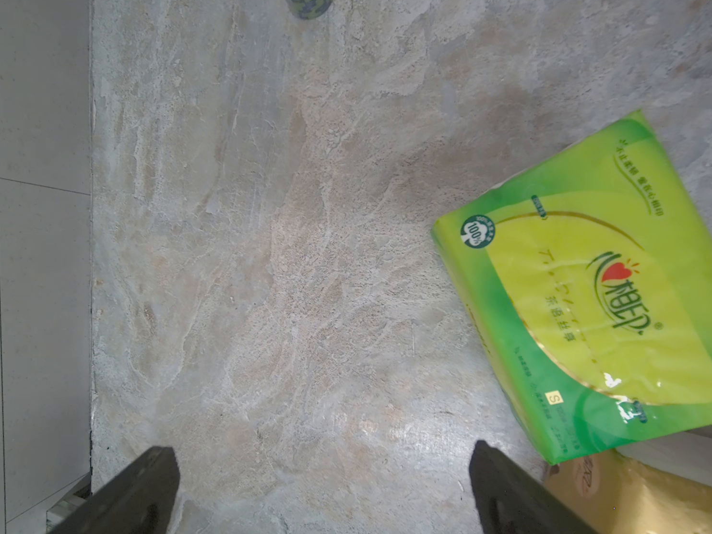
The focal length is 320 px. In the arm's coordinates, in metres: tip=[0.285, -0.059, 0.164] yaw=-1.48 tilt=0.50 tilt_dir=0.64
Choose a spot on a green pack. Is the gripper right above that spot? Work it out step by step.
Green pack: at (630, 352)
Where the gripper would land: (383, 336)
Error right in the picture ≈ 0.115 m
Error up in the picture ≈ 0.016 m (as if seen from straight overhead; perspective puts the point's pixel below the landing spot)
Picture right, in the arm's axes = (cos(yaw), sin(yaw)) = (cos(-1.48), sin(-1.48)) = (0.091, -0.996)
Picture up, in the arm's axes = (-sin(yaw), cos(yaw)) = (0.996, 0.091)
Move = error right × picture right + error up × picture up = 0.115 × (0.091, -0.996) + 0.016 × (0.996, 0.091) = (0.026, -0.113) m
Target = tip + move = (0.285, -0.059) + (0.026, -0.113) = (0.311, -0.172) m
Distance to move = √(0.026² + (-0.113)²) = 0.116 m
Lined up (within 0.02 m)? 0.116 ≥ 0.02, so no
